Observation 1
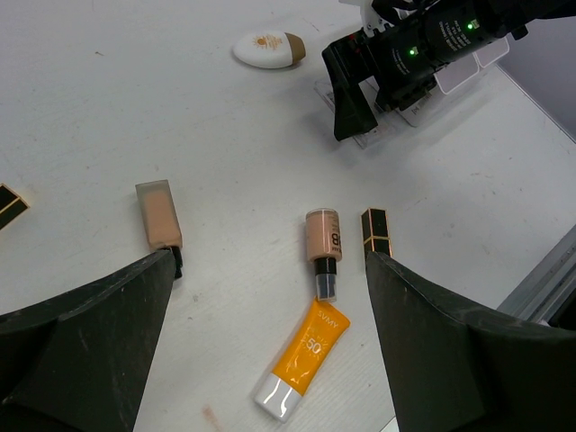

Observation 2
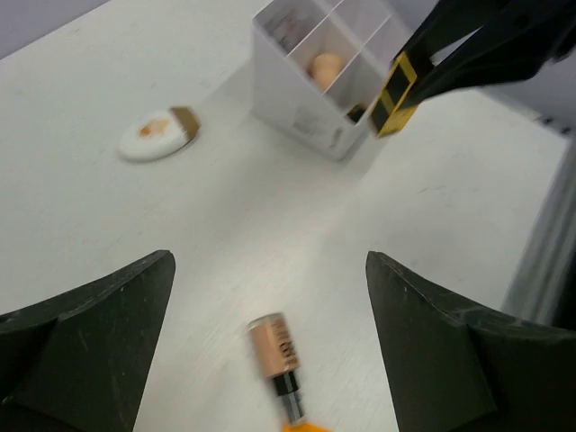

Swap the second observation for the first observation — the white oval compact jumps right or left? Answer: Right
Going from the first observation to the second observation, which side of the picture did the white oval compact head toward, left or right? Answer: Left
